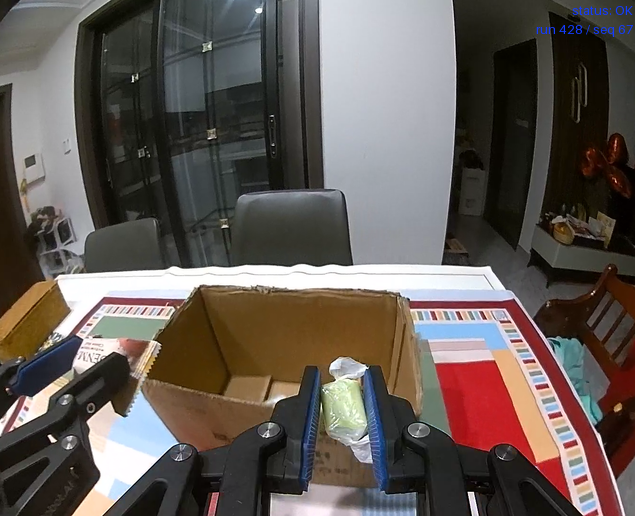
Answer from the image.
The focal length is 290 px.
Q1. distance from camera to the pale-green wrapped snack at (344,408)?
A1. 10.0 centimetres, roughly.

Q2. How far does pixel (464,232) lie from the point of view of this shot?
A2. Its depth is about 272.3 centimetres.

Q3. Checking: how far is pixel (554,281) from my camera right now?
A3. Looks like 176.2 centimetres.

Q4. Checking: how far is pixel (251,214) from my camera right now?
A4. Roughly 92.8 centimetres.

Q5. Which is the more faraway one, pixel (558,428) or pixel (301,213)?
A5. That would be pixel (301,213).

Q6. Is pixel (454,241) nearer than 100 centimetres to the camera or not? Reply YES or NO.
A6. NO

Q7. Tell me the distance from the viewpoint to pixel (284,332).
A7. It's about 32.3 centimetres away.

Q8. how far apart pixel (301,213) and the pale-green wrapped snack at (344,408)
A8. Roughly 82.9 centimetres in a straight line.

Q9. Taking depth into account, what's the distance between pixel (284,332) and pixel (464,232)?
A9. That's roughly 286.5 centimetres.

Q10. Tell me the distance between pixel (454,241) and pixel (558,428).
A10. Estimated: 190.7 centimetres.

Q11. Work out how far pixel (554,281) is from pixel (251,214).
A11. Just about 225.6 centimetres.

